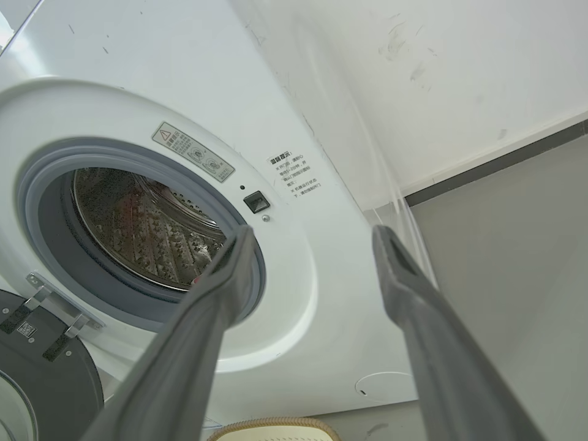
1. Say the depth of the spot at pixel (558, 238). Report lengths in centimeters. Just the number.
59.4
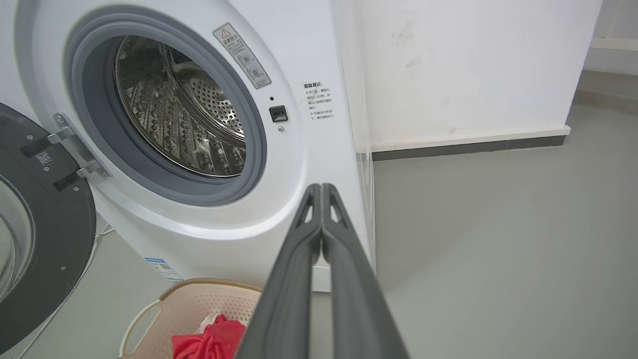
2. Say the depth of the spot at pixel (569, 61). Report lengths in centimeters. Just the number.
69.1
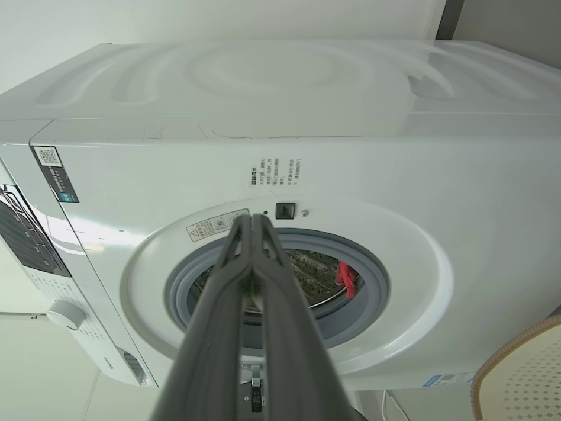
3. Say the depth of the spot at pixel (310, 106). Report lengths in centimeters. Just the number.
32.1
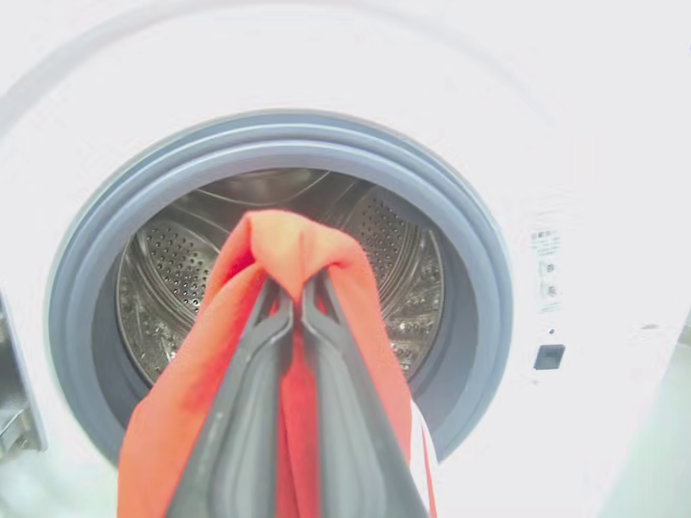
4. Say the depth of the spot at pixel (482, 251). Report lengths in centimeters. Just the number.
25.6
